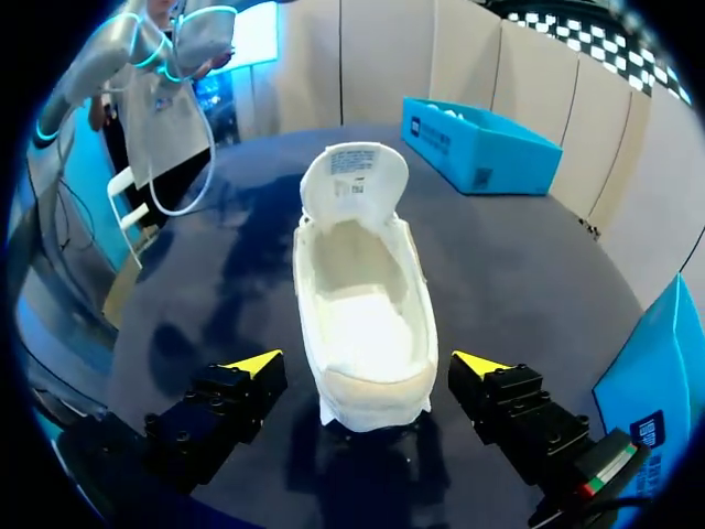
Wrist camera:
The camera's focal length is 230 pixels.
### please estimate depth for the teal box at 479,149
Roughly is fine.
340 millimeters.

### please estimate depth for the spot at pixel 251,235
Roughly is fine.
328 millimeters.

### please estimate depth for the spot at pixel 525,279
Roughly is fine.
276 millimeters.

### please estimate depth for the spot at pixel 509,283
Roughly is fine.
271 millimeters.

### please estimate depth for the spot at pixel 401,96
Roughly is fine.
1410 millimeters.

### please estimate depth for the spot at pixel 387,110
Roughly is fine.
1514 millimeters.

